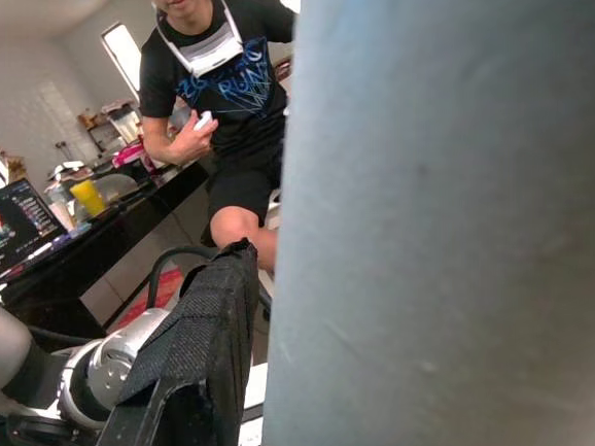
how far away is point (98, 373) from point (574, 172)
In m, please. -> Close to 0.332 m.
For the log: distance between point (188, 59) and point (241, 66)? In m, please. -> ~0.142 m
Give me the depth of point (188, 59). In m, please. -> Its depth is about 1.097 m.
Now determine: point (98, 373) or point (172, 2), which is farther from the camera? -> Point (172, 2) is more distant.
